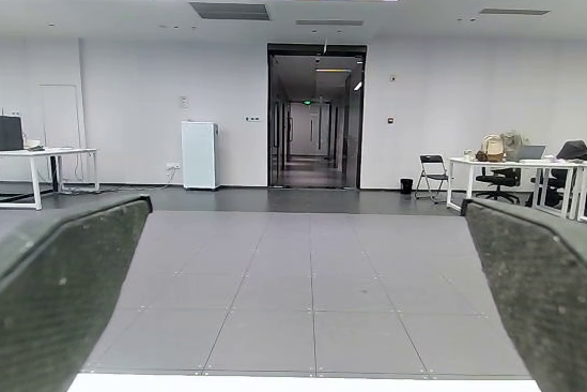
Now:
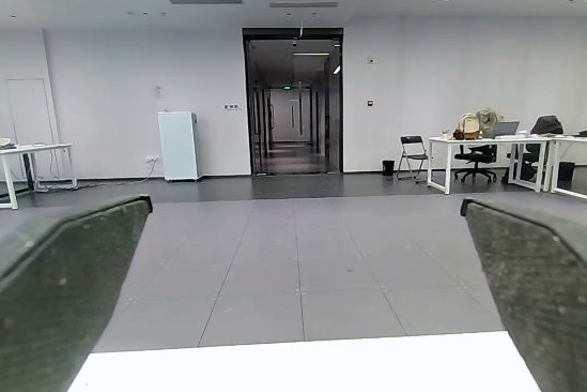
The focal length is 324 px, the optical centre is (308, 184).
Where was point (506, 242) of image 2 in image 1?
on the gripper
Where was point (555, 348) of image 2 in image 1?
on the gripper
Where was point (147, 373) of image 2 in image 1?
out of view
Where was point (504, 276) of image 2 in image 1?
on the gripper
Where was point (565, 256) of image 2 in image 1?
on the gripper
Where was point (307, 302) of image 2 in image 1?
[319, 322]
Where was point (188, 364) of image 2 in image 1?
out of view
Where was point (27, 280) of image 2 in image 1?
on the gripper
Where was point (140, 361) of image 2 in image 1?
[154, 390]
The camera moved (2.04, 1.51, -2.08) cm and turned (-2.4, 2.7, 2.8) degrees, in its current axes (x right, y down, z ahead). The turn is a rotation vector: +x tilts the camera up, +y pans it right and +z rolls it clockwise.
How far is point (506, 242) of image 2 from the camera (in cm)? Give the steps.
Match in image 1: it moves with the camera, so can't triangulate
Estimated depth ~ 7.7 cm
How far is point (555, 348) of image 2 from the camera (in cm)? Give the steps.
Match in image 1: it moves with the camera, so can't triangulate
Estimated depth ~ 6.3 cm
